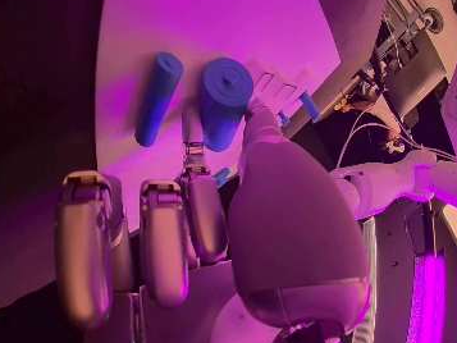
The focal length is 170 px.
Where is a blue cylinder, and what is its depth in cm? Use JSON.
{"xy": [167, 73], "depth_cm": 7.3}
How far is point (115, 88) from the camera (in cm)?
7.5
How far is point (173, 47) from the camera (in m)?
0.080
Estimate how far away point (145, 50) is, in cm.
7.1
